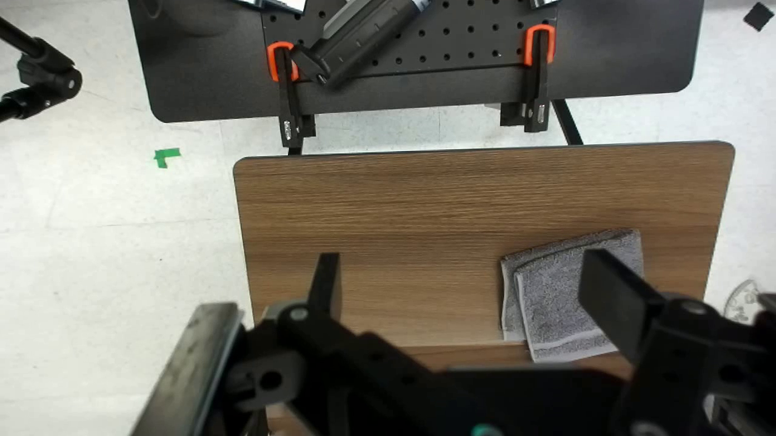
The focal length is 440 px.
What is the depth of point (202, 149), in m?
1.183
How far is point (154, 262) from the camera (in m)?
1.291
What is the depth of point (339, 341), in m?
0.097
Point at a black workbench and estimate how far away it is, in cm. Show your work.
Position in the image: (206, 79)
Endpoints: (144, 76), (692, 76)
Size in the image = 692 - 144 = 548 px
Actual size ≈ 58.2 cm
Distance = focal length × actual size / size in the image = 440 × 58.2 / 548 = 46.7 cm
